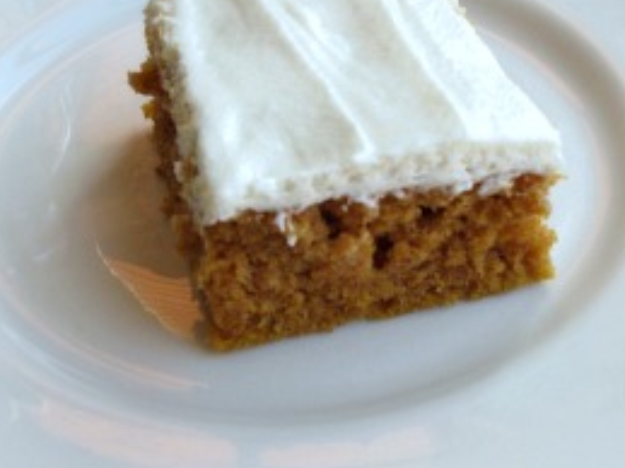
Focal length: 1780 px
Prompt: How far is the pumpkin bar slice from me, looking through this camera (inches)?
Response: 12.2in

